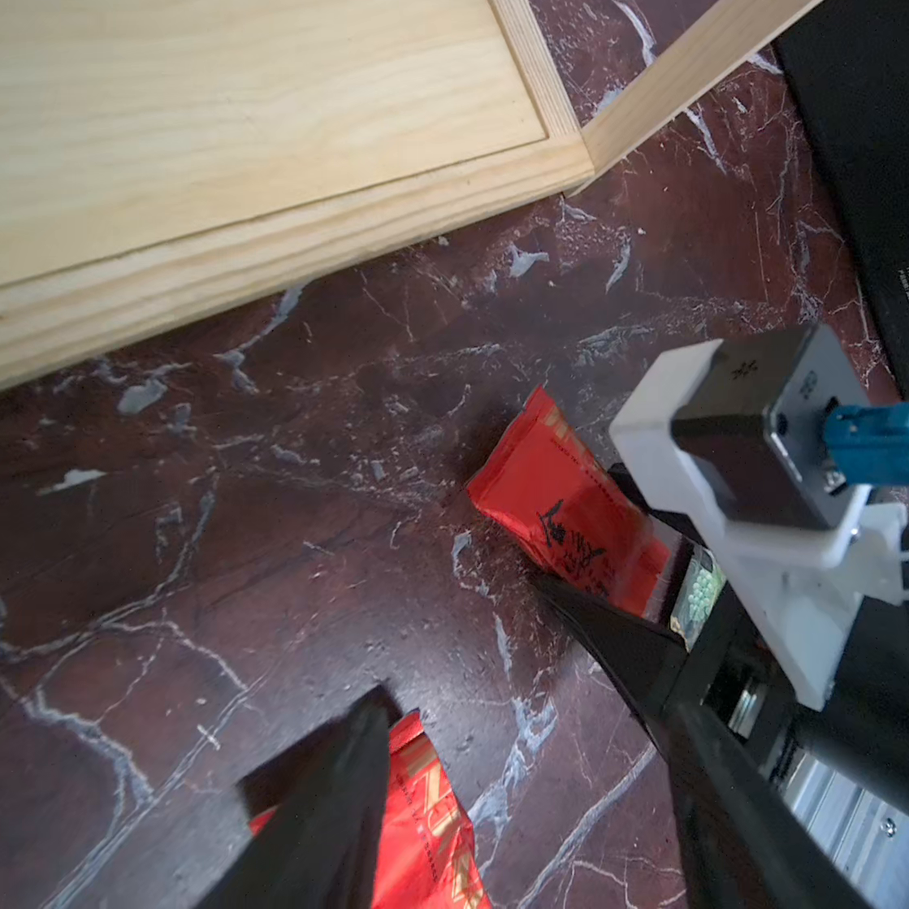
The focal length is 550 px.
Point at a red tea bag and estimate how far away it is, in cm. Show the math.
Location: (542, 487)
Edge pixels: (535, 561), (610, 479)
Span in pixels = √((610 − 535)² + (561 − 479)²) = 111 px
Real span ≈ 4.6 cm
Depth = focal length × real span ÷ span in pixels = 550 × 4.6 ÷ 111 = 22.8 cm
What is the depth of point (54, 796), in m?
0.142
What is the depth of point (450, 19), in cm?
22.1
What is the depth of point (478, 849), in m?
0.203
